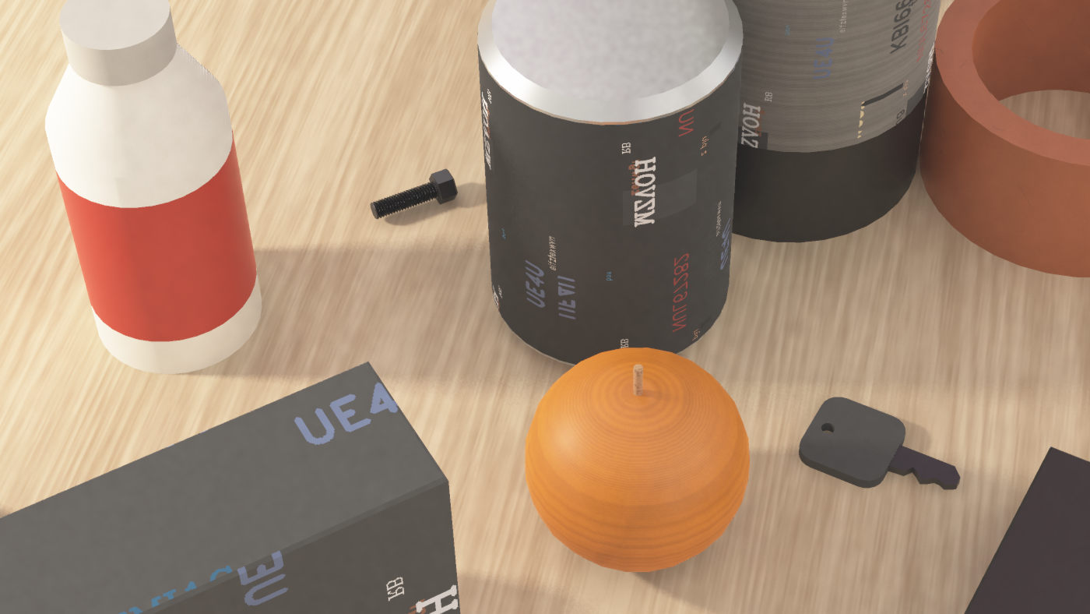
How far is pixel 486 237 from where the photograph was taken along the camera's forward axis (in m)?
0.70

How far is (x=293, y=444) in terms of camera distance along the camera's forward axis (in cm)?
43.2

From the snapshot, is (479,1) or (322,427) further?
(479,1)

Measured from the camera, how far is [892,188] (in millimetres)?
700

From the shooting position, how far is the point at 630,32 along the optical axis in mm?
602

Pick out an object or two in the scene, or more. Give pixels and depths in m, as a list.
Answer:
- bolt (420, 194): 0.708 m
- bottle (152, 189): 0.610 m

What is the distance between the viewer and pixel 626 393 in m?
0.58

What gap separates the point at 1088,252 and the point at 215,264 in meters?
0.27

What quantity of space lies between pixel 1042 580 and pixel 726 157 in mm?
147

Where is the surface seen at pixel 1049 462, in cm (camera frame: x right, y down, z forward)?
(13.9, 4.3, 60.1)

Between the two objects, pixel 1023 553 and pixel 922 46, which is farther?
pixel 922 46

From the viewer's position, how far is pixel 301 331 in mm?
678

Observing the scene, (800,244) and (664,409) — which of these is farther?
(800,244)

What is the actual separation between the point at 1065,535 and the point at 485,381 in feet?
0.59

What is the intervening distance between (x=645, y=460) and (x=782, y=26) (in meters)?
0.14

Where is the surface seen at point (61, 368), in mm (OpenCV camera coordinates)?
(-148, 19, 670)

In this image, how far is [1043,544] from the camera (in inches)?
22.94

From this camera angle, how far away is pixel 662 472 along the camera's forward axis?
575 mm
